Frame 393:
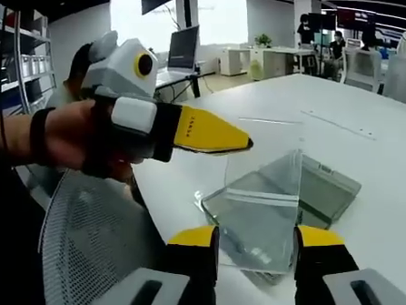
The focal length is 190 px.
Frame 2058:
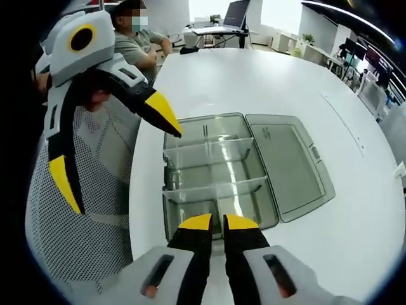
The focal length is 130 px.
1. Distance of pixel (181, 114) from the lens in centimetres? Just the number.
26.6
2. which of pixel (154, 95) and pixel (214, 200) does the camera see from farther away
pixel (214, 200)
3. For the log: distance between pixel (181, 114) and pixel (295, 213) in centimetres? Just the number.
26.5
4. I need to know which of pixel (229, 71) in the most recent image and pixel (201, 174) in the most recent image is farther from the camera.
pixel (229, 71) in the most recent image
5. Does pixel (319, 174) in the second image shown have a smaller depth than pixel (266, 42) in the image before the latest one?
yes
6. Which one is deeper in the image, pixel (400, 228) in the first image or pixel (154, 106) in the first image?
pixel (400, 228) in the first image
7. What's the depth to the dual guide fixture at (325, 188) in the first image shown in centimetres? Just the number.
28.5
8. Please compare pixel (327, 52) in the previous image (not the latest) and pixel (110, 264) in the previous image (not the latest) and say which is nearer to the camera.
pixel (110, 264) in the previous image (not the latest)
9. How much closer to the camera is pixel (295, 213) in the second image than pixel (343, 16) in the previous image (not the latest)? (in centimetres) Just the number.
157.6
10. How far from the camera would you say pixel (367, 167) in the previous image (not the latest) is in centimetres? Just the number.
31.7
